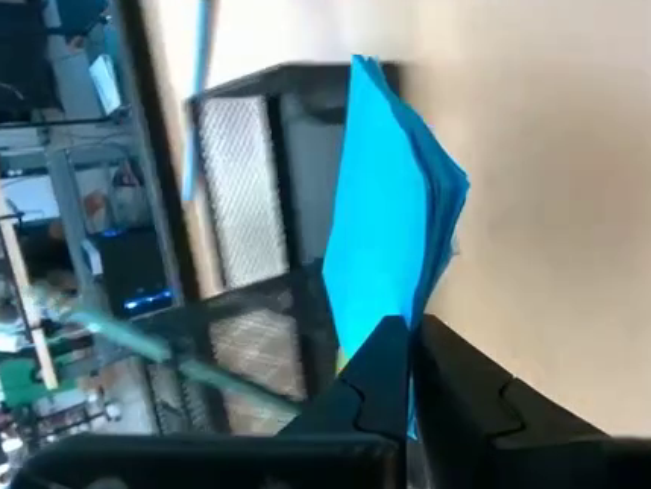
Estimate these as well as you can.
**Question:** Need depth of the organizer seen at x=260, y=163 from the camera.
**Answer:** 30.8 centimeters, roughly.

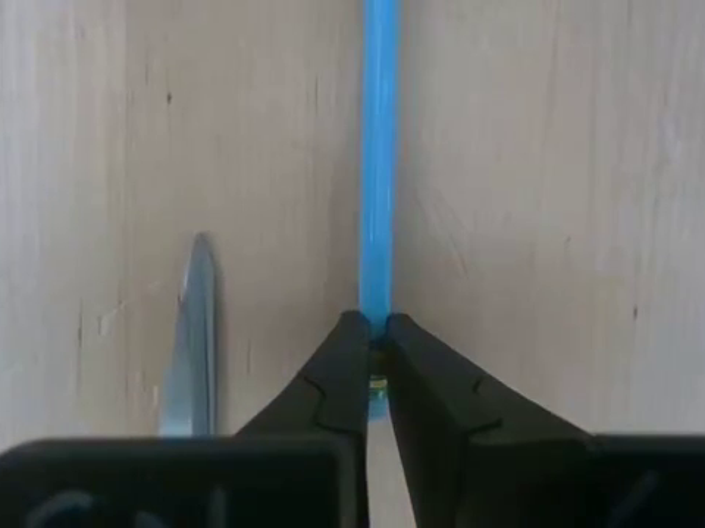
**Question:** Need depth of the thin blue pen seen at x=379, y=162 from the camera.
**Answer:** 10.0 centimeters, roughly.

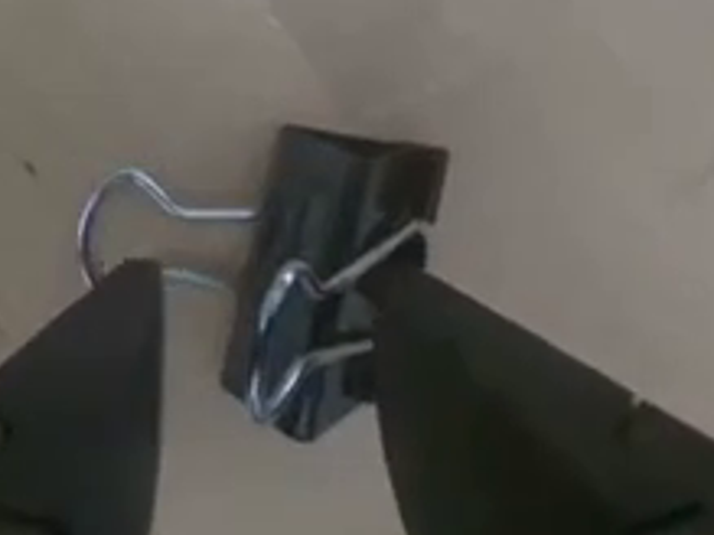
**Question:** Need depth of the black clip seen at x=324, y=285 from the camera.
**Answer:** 12.1 centimeters, roughly.

